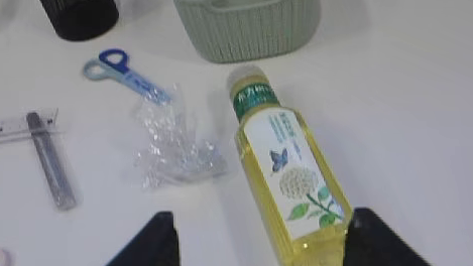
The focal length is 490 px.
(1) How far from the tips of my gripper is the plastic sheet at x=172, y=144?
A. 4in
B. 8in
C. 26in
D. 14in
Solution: D
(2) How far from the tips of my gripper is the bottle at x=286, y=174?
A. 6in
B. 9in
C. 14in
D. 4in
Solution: B
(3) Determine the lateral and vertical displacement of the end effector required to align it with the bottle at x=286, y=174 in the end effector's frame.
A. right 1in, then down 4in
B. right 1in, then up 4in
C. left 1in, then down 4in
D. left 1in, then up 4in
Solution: A
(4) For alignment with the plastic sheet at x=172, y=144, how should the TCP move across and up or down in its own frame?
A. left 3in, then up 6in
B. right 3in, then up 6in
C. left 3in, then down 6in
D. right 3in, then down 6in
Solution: C
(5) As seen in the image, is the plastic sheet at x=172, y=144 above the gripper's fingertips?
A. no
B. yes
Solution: B
